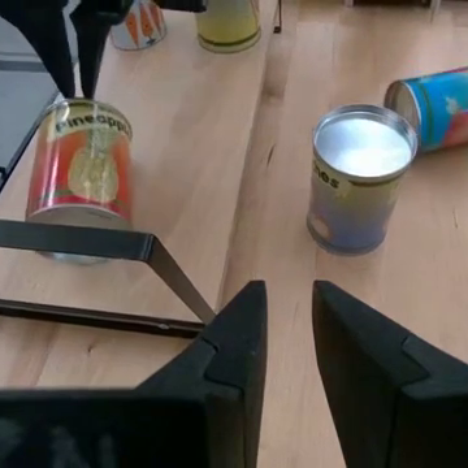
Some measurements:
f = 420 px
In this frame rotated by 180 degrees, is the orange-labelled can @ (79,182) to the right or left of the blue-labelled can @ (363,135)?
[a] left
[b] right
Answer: b
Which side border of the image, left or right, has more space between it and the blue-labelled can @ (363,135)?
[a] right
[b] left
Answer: b
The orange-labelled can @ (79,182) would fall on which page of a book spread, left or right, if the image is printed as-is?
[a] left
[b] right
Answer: a
